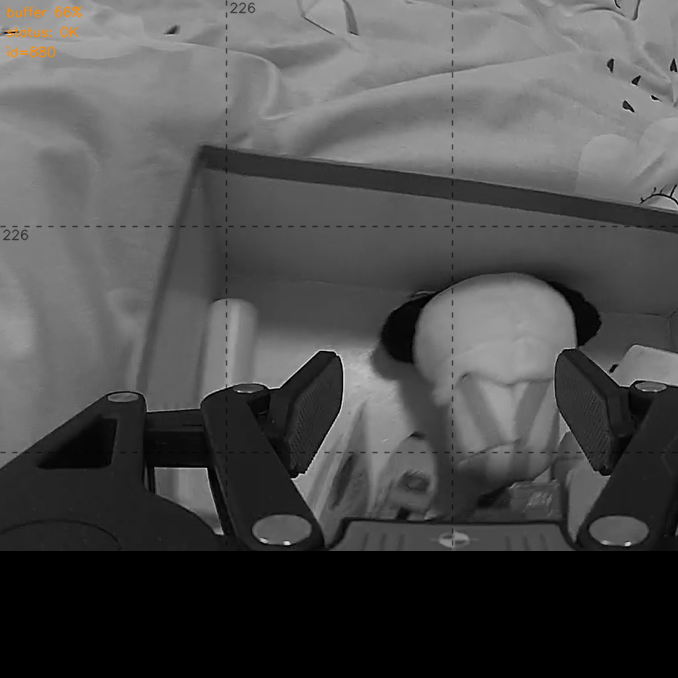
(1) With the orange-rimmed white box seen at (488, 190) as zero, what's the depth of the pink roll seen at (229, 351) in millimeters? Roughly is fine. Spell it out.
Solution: fifty-two millimetres
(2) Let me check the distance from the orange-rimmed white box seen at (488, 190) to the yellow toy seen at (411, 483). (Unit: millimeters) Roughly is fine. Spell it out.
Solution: one hundred thirty-four millimetres
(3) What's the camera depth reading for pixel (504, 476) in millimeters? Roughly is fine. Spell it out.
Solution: two hundred forty-three millimetres
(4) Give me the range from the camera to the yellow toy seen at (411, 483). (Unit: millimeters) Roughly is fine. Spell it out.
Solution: two hundred thirty-nine millimetres
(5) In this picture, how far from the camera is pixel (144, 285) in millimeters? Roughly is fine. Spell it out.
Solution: three hundred five millimetres
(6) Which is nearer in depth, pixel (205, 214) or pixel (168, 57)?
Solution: pixel (205, 214)
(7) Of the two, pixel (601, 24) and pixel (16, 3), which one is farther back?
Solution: pixel (601, 24)
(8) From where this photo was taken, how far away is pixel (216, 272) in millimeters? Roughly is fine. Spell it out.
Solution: three hundred eighteen millimetres
